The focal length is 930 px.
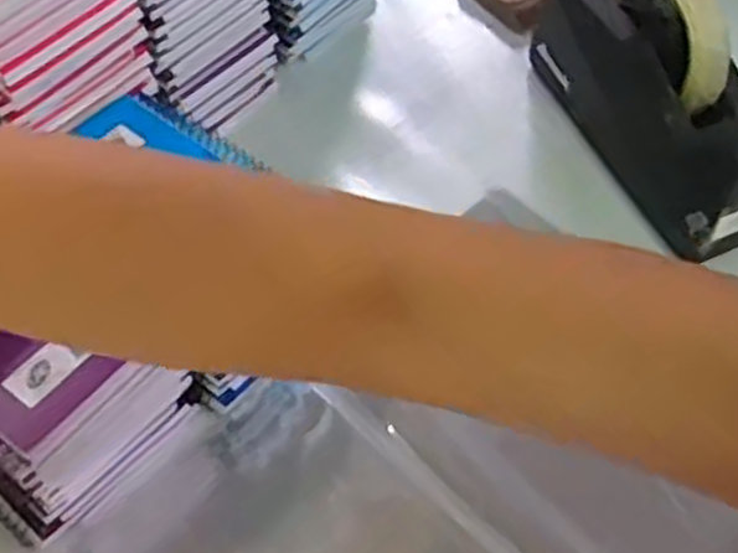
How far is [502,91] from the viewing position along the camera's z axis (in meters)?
0.65

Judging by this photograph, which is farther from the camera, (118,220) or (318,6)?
(318,6)

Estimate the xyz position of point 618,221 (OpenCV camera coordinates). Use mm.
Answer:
(164, -36, 602)

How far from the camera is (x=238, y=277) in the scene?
0.29 metres

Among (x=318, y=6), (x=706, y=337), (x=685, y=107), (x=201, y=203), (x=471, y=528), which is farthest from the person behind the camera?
(x=318, y=6)

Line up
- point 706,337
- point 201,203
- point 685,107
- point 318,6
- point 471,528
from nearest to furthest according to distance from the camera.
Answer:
point 706,337 → point 201,203 → point 471,528 → point 685,107 → point 318,6

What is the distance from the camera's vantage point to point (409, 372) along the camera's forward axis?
291 millimetres

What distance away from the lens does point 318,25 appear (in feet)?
2.14

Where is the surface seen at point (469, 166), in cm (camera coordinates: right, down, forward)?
(6.8, -7.4, 62.2)

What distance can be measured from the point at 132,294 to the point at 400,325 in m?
0.08

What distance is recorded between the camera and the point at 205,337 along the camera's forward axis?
0.975 feet

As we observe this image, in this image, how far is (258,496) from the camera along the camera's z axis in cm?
50.9

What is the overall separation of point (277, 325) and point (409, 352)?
0.141ft

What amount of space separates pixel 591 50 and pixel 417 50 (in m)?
0.15

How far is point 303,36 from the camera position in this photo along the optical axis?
64.2 centimetres

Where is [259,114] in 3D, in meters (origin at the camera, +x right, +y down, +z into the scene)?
(-0.076, -0.113, 0.651)

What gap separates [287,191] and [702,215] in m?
0.34

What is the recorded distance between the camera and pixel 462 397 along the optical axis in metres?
0.29

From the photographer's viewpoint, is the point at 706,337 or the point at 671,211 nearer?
the point at 706,337

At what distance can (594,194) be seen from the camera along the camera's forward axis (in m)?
0.61

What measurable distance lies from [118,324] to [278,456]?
0.23 meters

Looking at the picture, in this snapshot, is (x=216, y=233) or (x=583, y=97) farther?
(x=583, y=97)

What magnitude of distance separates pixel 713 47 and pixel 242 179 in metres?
0.36
